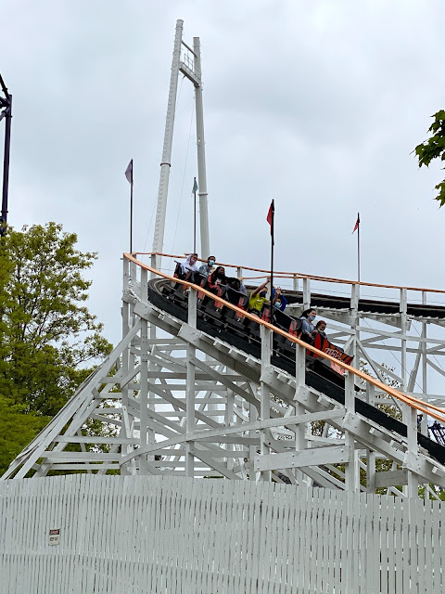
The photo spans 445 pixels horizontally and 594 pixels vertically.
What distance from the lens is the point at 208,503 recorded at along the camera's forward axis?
15.8 m

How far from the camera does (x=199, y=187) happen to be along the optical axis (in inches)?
1438

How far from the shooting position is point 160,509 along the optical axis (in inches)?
658

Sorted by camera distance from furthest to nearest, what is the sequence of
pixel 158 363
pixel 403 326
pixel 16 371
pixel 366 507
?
1. pixel 16 371
2. pixel 403 326
3. pixel 158 363
4. pixel 366 507

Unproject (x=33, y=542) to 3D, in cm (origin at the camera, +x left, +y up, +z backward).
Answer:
(339, -440, -1958)

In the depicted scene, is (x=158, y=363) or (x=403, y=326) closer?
(x=158, y=363)

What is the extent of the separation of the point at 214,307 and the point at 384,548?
9.43 m

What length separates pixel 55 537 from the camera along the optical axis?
1894cm

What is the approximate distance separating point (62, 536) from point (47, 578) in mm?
783

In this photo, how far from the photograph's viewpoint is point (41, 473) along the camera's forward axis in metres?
23.5

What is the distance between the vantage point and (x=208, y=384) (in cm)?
2752

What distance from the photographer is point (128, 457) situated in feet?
76.8

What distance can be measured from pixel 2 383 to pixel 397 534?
23114 millimetres

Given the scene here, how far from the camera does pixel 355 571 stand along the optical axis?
44.4 feet

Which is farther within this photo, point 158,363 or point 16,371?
point 16,371

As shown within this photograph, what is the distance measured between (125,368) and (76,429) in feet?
7.03

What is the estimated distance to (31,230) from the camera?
37.8 meters

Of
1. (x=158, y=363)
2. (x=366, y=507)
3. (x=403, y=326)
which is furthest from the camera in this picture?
(x=403, y=326)

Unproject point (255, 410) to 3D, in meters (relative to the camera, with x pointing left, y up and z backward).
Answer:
(-0.78, -2.70, -25.94)

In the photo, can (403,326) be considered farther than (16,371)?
No

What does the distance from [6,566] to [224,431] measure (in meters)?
4.77

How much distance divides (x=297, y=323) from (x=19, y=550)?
6626 mm

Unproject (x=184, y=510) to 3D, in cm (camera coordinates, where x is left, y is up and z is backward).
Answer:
(56, -316, -1620)
